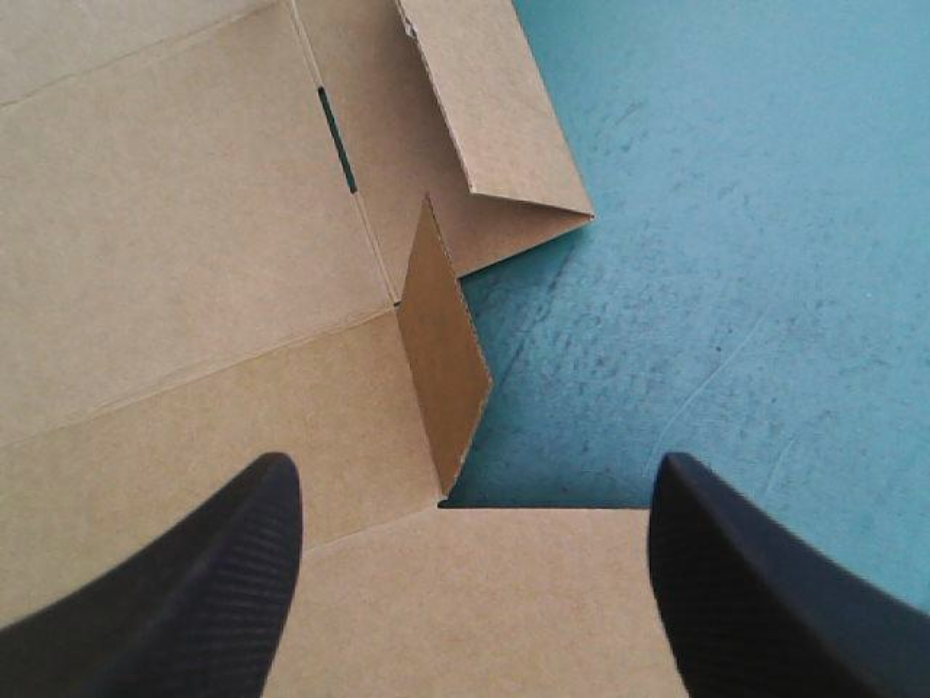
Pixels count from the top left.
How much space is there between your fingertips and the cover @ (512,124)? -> 7.5 inches
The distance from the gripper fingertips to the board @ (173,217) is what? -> 11.6 inches
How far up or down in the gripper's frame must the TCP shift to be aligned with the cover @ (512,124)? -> up: 1.7 inches
